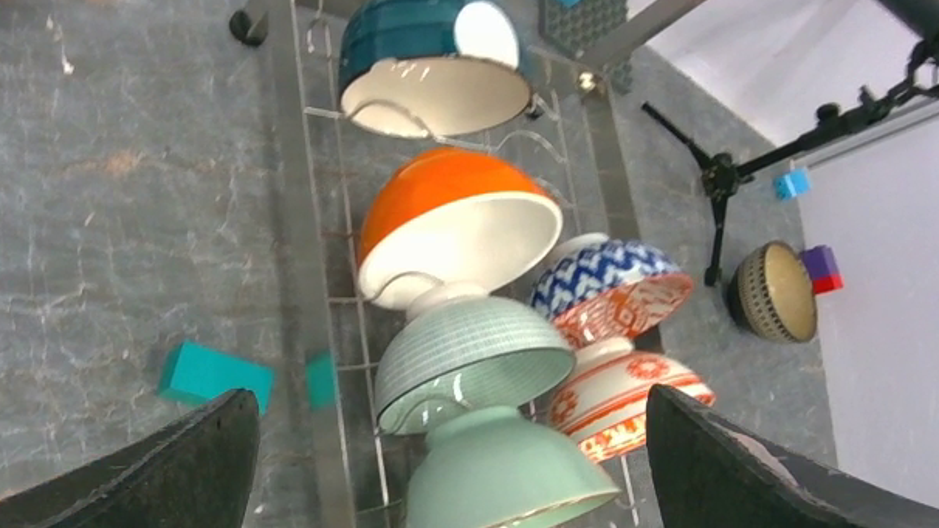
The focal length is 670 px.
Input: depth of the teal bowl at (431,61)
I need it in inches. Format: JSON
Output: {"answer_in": 13.2}
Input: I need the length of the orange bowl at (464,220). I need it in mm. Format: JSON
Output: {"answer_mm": 101}
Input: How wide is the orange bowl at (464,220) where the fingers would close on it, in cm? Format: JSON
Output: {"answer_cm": 7.1}
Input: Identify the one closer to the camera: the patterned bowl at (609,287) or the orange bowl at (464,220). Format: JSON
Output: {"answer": "orange bowl"}
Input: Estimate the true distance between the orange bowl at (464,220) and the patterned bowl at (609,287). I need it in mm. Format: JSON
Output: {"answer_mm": 119}
